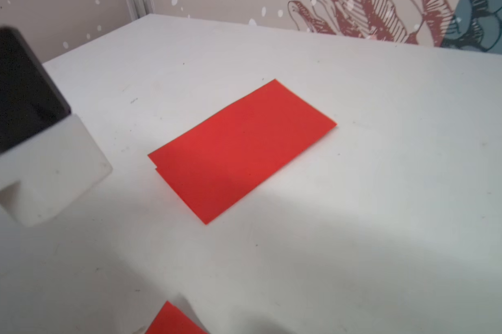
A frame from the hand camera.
- Would you mind estimating how wide the red paper located at column 238, row 147 is? Report lengths in inches. Reply in plain English.
- My estimate is 2.8 inches.
- Say the depth of the red paper located at column 238, row 147. Report lengths in inches. Reply in plain English.
- About 8.8 inches.
